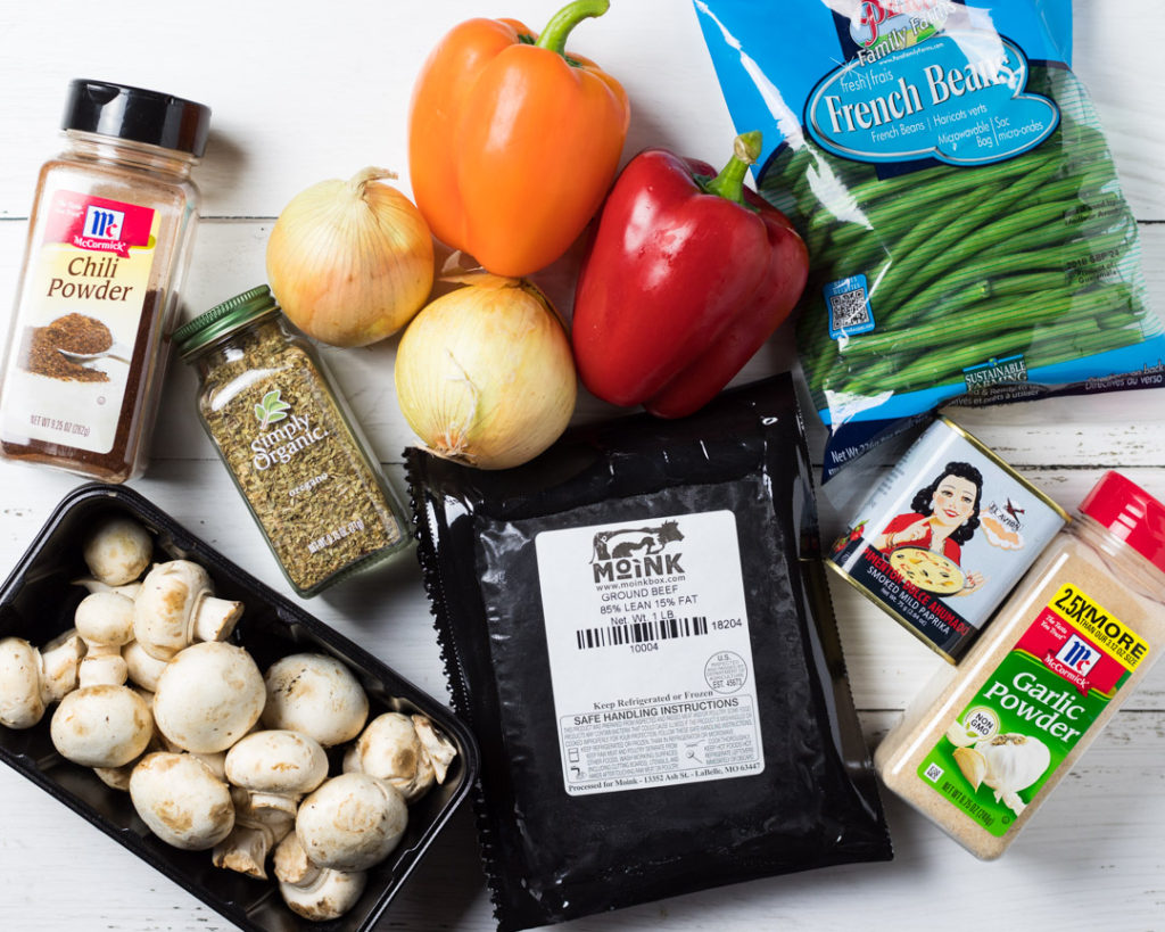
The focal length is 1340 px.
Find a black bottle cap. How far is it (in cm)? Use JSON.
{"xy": [137, 115], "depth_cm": 48.8}
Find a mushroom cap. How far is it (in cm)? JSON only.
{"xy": [350, 822], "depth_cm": 46.5}
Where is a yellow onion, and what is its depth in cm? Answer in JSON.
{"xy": [487, 374], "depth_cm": 48.1}
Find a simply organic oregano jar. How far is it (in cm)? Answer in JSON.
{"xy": [290, 442], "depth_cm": 50.1}
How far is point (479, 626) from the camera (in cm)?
51.8
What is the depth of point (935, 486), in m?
0.50
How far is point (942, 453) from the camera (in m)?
0.50
